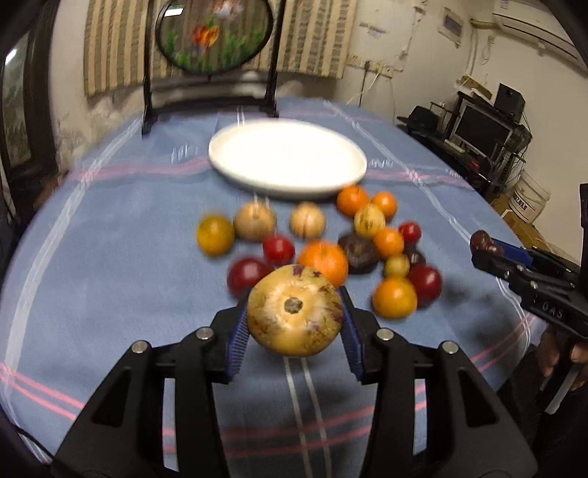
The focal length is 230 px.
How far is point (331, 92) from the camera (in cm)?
112.3
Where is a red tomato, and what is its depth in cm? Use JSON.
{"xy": [278, 249], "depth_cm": 20.0}
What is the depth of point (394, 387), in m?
0.048
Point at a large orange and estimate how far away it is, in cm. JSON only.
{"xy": [325, 256], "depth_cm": 18.3}
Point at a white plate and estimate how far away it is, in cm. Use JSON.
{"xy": [272, 155], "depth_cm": 36.6}
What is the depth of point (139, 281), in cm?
17.2
